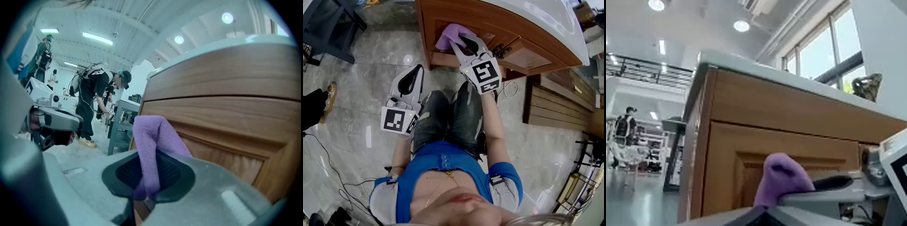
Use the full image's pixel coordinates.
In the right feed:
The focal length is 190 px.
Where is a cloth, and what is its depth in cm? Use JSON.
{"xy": [781, 173], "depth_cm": 21.6}
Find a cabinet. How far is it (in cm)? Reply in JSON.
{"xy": [742, 133], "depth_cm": 24.5}
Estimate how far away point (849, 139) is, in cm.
33.5
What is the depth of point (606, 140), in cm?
161.7
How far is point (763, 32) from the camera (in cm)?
629.4
